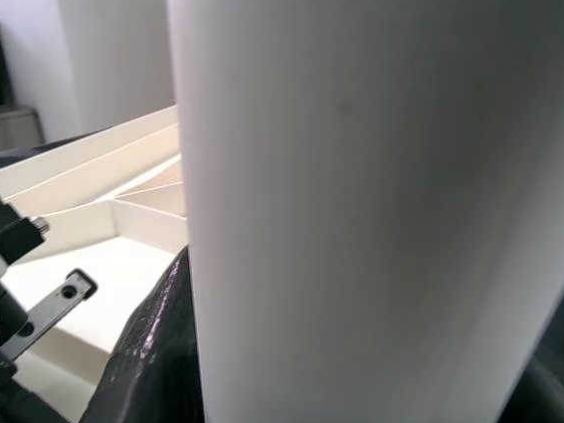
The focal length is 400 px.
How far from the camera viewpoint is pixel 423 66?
4.1cm

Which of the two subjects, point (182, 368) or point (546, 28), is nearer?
point (546, 28)

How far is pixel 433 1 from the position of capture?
39 mm

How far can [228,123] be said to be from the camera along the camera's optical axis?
49 mm

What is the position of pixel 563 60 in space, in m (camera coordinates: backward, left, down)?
(-0.041, -0.029, -0.015)

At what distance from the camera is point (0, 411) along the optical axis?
167 millimetres

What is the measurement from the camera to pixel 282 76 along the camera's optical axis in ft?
0.146

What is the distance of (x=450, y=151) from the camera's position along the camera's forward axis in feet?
0.145

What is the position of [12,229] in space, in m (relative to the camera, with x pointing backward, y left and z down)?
(-0.138, 0.094, 0.006)

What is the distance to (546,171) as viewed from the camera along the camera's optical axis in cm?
4.7

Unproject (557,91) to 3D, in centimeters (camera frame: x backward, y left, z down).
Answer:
(-4.3, -2.9, -1.3)

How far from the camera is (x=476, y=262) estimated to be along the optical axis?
0.164ft

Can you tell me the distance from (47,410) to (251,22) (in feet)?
0.647

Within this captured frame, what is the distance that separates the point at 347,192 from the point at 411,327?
2.1 centimetres

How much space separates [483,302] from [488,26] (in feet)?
0.110

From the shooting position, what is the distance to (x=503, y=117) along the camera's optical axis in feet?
0.142

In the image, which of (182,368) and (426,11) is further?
(182,368)

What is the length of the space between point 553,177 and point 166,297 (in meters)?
0.057

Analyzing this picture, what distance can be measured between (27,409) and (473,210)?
19.8 centimetres
